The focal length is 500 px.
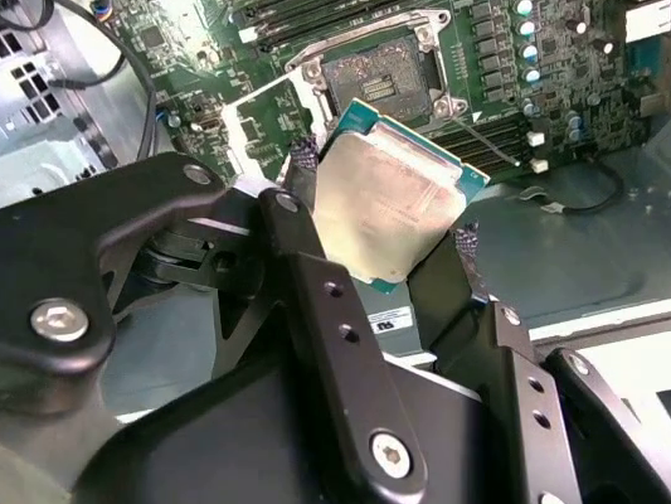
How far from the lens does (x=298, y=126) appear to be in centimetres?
33.0

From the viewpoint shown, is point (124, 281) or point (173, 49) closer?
point (124, 281)

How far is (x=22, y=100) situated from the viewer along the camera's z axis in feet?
0.981

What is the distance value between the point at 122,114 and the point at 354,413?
1.106ft

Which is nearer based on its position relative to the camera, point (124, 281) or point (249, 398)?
point (249, 398)

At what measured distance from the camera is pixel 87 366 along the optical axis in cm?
5.9

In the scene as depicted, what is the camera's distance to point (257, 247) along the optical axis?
0.343 feet

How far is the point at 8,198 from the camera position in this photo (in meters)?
0.272

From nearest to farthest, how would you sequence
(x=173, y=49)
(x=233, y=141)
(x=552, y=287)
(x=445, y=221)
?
(x=445, y=221) < (x=552, y=287) < (x=233, y=141) < (x=173, y=49)

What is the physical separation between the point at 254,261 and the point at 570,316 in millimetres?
183

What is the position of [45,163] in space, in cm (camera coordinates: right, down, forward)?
(-15.2, -4.7, 26.1)

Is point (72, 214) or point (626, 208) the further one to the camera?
point (626, 208)

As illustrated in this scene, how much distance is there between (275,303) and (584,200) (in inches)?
10.92

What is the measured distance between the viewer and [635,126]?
0.322m

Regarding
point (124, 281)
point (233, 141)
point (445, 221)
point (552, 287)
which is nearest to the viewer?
point (124, 281)

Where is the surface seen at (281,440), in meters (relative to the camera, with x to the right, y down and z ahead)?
(-0.007, 0.024, 0.065)

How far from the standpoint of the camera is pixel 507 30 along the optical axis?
29.1 centimetres

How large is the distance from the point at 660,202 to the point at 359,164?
0.713ft

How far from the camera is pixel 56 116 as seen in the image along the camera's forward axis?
327 mm

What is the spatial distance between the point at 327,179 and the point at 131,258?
65 mm

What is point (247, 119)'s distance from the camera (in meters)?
0.328

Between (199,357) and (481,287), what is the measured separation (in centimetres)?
21.7

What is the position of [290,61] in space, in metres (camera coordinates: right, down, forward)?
(-0.028, -0.117, 0.305)
